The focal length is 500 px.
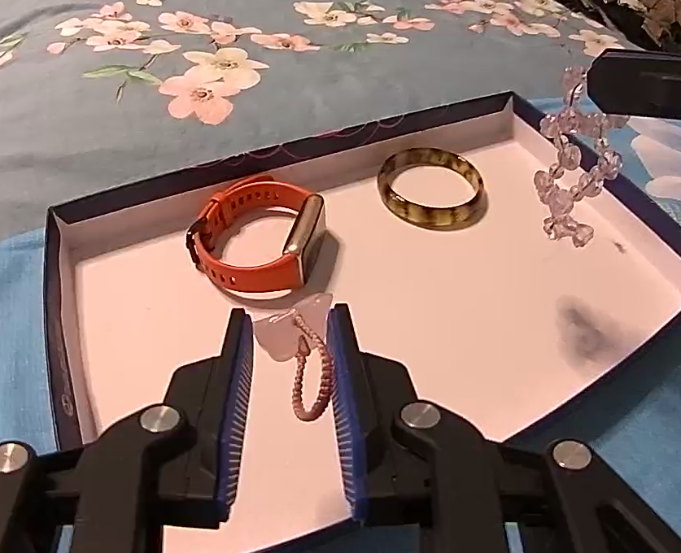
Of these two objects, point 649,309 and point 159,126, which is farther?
point 159,126

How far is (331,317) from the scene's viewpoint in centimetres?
12.0

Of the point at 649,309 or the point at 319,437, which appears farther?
the point at 649,309

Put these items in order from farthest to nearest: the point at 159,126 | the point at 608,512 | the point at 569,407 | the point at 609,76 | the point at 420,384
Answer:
the point at 159,126
the point at 420,384
the point at 569,407
the point at 609,76
the point at 608,512

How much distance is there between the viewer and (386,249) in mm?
255

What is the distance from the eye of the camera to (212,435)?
81mm

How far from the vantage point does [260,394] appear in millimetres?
199

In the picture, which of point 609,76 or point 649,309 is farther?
point 649,309

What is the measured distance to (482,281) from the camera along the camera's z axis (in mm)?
243

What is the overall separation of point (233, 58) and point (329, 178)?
32.3 cm

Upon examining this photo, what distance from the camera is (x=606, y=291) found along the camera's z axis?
0.784ft

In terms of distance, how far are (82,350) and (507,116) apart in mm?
295

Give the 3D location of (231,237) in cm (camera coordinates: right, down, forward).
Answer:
(-5.6, -2.0, 25.5)

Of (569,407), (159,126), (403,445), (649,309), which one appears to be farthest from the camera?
(159,126)

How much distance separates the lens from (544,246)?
0.851ft

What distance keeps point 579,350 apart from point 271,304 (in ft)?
0.480

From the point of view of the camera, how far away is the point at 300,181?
0.277m

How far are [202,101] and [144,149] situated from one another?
0.082 metres

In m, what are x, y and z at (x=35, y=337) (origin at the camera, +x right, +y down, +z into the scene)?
(-0.142, 0.034, 0.205)

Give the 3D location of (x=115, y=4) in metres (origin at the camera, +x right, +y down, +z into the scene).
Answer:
(-0.347, -0.417, 0.640)

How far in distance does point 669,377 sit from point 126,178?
0.414m

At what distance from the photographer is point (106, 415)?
0.607ft

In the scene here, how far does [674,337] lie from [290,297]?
0.200 m
